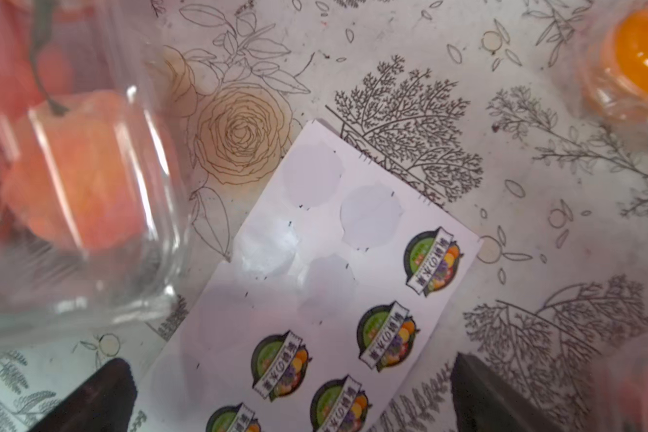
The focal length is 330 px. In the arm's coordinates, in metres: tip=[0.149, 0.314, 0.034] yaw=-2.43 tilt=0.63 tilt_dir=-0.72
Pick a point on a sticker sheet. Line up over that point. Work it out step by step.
Sticker sheet: at (282, 367)
Spot straight below the gripper: (299, 353)
Error right in the picture ≈ -0.007 m
Error up in the picture ≈ -0.005 m
Picture right, in the arm's axes = (cos(yaw), sin(yaw)) = (cos(-2.43), sin(-2.43)) = (-0.757, -0.653)
Picture up, in the arm's axes = (-sin(yaw), cos(yaw)) = (0.653, -0.757)
Move = error right · picture right + error up · picture up = -0.007 · (-0.757, -0.653) + (-0.005) · (0.653, -0.757) = (0.002, 0.008) m
Target = tip + move = (0.149, 0.314) + (0.002, 0.008) = (0.151, 0.322) m
Distance to move = √(0.002² + 0.008²) = 0.008 m
Lined up before the move (within 0.02 m)? 0.008 < 0.02, so yes
